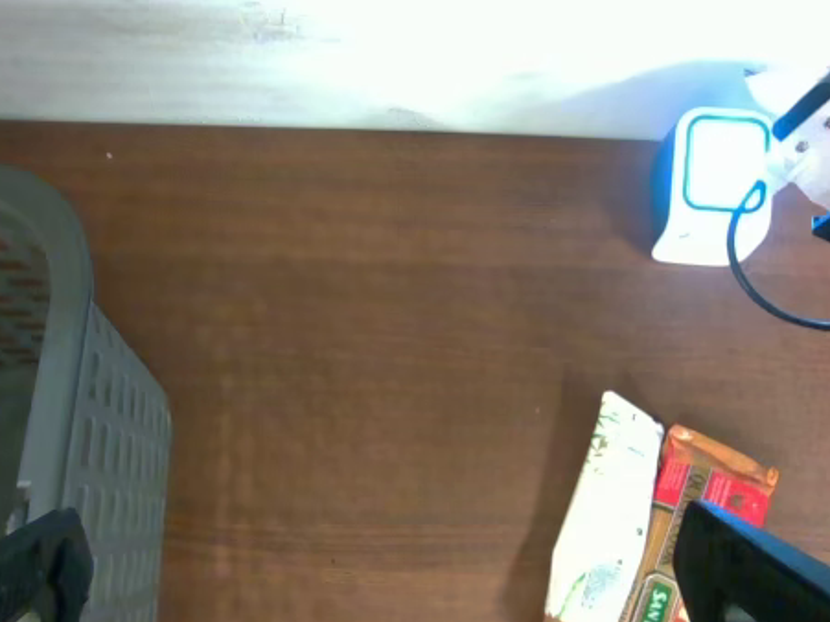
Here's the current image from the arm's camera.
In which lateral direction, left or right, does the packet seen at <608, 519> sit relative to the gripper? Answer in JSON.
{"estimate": "right"}
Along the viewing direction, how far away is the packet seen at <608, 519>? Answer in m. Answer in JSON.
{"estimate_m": 0.475}
